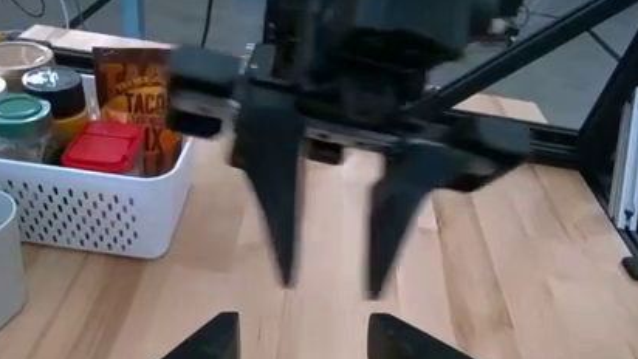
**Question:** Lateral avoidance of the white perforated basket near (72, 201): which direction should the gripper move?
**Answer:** Right

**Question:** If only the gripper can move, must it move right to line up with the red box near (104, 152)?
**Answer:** No

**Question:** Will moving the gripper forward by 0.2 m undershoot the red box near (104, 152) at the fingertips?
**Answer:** Yes

